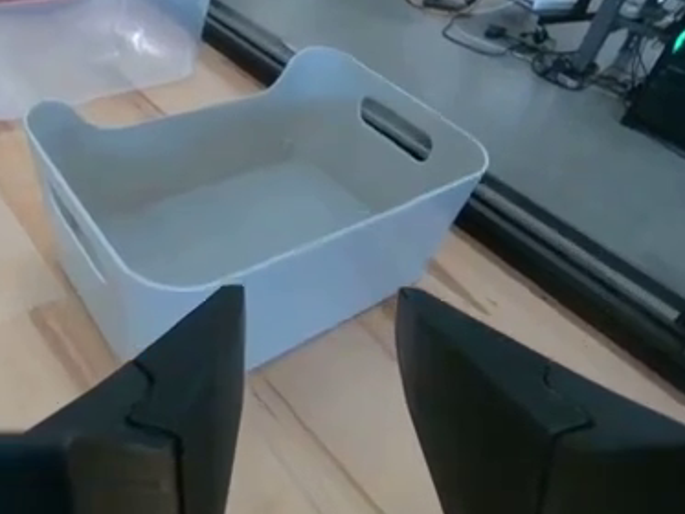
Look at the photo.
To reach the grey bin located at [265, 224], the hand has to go left.
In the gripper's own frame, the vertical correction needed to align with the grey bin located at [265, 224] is 78 mm down.
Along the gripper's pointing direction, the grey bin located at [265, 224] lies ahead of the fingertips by 232 mm.
